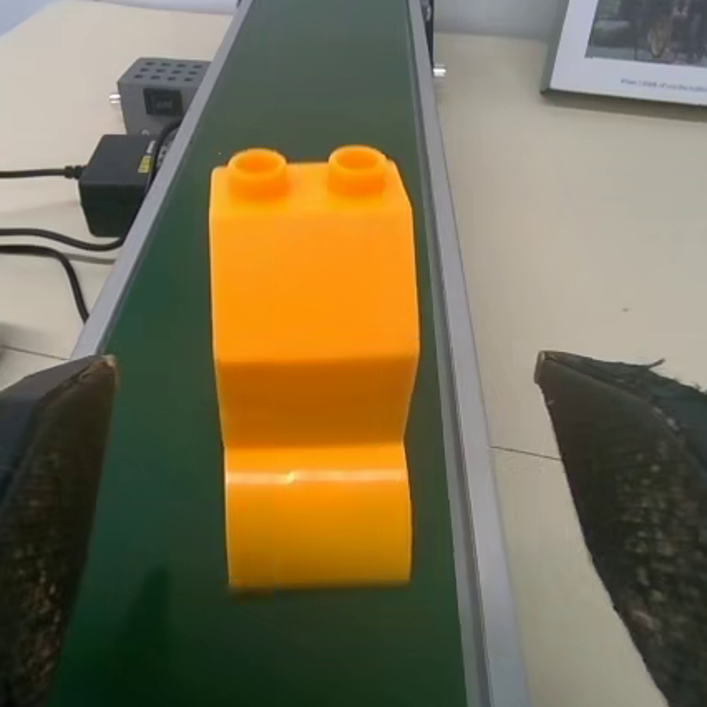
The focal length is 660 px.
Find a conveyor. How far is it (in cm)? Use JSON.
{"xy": [322, 67], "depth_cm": 30.5}
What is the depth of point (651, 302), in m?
0.282
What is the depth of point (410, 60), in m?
0.310
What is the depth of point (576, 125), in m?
0.416
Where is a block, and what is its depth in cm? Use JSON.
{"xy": [312, 354], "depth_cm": 10.2}
